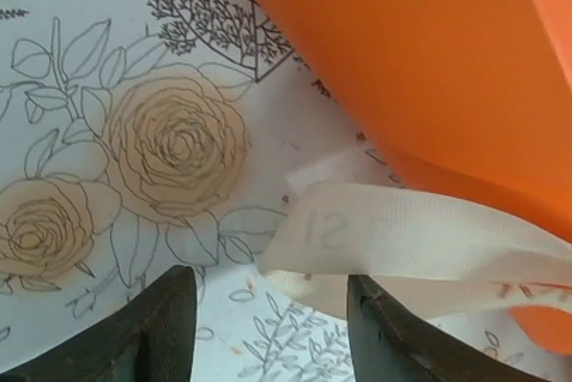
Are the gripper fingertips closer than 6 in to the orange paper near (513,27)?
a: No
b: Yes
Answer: b
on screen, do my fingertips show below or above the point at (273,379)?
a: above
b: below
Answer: a
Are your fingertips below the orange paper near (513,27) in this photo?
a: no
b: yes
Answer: b
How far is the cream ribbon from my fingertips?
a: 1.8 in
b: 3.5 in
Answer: a
